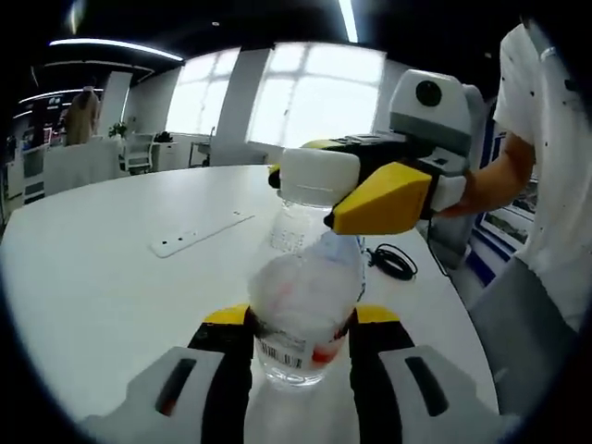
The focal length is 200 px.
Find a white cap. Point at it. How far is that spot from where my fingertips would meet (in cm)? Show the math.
Where the fingertips would meet: pixel (297, 295), depth: about 12.4 cm
White cap: pixel (313, 166), depth: about 7.1 cm
Forward = object depth - fingertip depth = 7.1 - 12.4 = -5.3 cm
Right of the fingertips: about 0.7 cm
Down from the fingertips: about -7.0 cm
Total distance = sqrt(forward^2 + right^2 + down^2) = sqrt((-5.3)^2 + 0.7^2 + (-7.0)^2) = 8.8 cm
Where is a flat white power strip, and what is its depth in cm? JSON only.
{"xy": [199, 232], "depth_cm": 35.6}
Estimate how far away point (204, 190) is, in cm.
61.4
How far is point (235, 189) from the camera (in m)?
0.705
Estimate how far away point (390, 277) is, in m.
0.365
